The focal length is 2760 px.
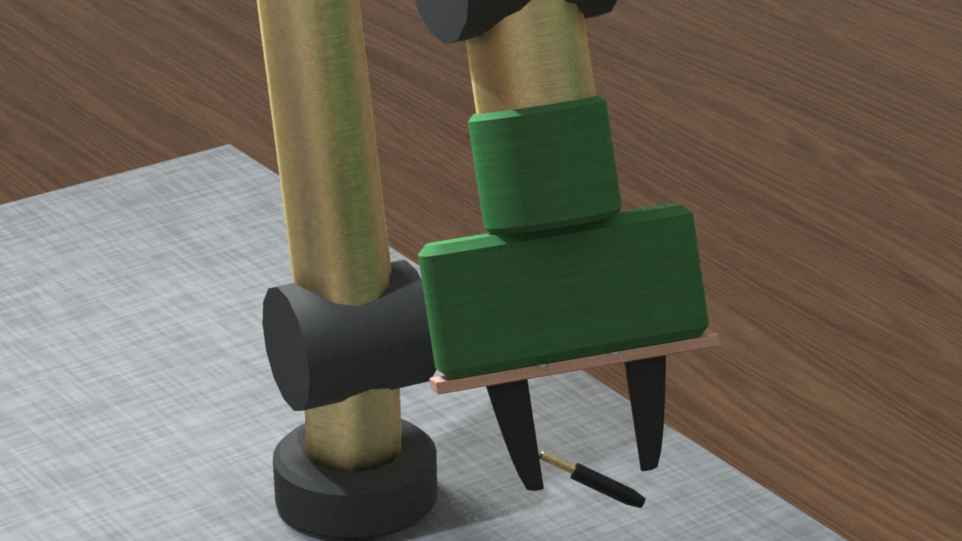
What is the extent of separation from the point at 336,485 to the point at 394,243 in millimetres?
1996

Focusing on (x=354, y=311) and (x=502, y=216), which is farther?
(x=354, y=311)

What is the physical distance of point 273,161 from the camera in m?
3.772

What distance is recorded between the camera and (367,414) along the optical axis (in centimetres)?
153.5

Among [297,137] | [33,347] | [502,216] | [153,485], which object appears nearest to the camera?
[502,216]

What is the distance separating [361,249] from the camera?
1.507 meters

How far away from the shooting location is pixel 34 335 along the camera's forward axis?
178.6 cm

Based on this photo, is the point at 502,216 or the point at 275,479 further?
the point at 275,479

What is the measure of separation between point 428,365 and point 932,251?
2039mm

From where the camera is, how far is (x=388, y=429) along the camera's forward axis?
5.078ft

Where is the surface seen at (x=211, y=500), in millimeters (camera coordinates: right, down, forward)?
(-156, 133, 1592)

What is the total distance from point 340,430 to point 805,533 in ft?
0.877

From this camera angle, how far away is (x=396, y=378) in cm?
152.8

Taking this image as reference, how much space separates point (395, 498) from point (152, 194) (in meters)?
0.514

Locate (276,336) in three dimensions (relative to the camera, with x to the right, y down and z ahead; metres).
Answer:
(-0.114, 0.037, 1.538)

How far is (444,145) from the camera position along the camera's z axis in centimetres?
381.2

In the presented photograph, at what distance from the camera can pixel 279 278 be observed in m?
1.856
